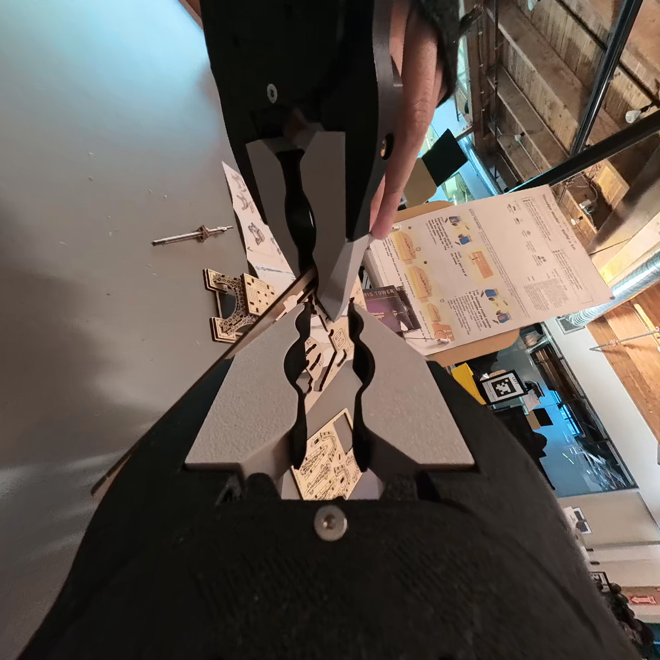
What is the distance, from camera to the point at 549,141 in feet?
15.841

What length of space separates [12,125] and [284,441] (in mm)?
304

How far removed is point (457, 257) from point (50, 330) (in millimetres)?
598

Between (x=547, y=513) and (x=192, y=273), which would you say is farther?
(x=192, y=273)

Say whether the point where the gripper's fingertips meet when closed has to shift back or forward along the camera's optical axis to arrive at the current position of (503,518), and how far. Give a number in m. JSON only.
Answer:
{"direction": "back", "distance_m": 0.099}

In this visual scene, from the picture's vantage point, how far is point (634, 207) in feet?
9.288

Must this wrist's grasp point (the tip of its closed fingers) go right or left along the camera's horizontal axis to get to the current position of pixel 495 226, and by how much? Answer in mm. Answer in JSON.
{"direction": "right", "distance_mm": 347}

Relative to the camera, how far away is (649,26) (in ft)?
8.220

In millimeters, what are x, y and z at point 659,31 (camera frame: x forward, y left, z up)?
(2469, -2941, 2659)

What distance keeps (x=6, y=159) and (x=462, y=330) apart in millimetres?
584

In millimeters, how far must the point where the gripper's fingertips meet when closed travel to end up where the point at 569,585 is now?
127

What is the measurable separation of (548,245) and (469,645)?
2.390 feet

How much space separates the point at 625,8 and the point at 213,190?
4.070 m

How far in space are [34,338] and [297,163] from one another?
0.181 metres

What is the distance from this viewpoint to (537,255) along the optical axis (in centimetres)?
56.5

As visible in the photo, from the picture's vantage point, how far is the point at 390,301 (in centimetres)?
50.4

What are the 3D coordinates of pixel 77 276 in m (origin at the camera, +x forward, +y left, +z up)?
(0.194, 0.177, 0.037)

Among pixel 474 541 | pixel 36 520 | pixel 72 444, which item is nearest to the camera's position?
pixel 474 541

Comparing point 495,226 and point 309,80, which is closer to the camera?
point 309,80

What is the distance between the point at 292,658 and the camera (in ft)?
0.120

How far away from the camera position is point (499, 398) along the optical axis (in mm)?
2389

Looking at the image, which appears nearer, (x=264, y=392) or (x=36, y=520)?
(x=264, y=392)

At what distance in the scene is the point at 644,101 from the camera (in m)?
3.022

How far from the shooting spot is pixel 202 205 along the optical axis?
344 mm

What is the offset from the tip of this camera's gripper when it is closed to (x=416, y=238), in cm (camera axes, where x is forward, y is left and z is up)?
(42.4, -17.9, 17.6)

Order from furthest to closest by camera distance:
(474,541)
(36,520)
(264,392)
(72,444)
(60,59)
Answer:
(60,59), (72,444), (36,520), (264,392), (474,541)

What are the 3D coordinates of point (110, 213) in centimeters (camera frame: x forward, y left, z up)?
(23.4, 18.5, 9.8)
